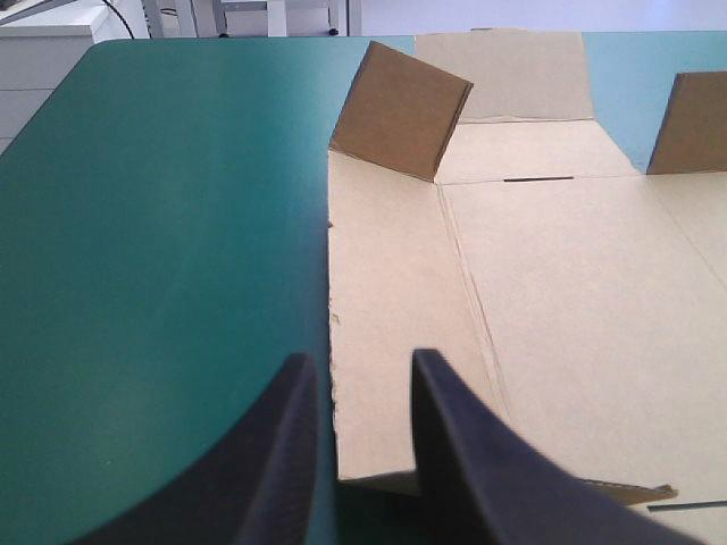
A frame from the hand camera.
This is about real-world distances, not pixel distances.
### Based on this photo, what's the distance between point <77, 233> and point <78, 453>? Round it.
19 cm

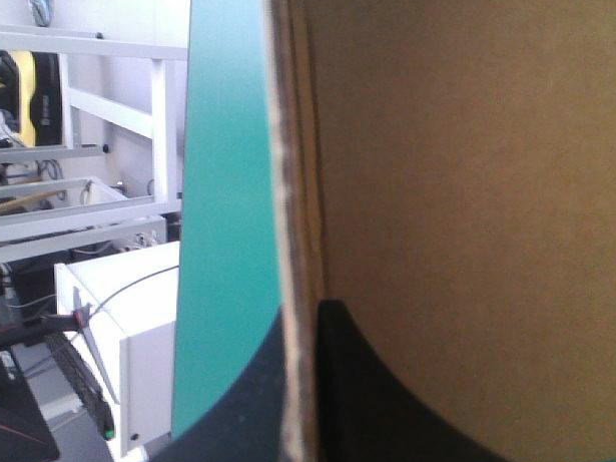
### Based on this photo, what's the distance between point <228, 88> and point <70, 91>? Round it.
213 cm

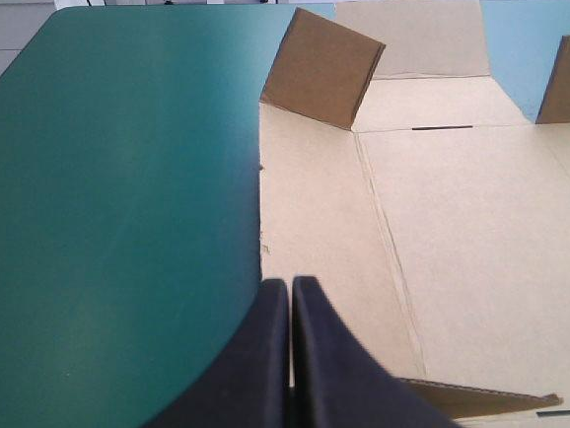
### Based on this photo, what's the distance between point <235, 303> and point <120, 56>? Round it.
40 cm

